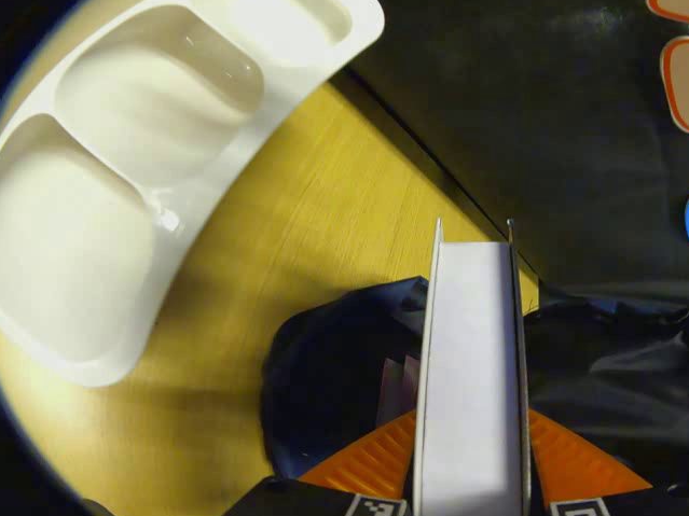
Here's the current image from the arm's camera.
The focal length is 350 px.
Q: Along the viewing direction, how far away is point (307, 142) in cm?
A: 34.4
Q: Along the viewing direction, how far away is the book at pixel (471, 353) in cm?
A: 10.8
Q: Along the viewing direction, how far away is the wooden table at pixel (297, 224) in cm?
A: 32.8
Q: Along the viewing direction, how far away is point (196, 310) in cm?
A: 25.3
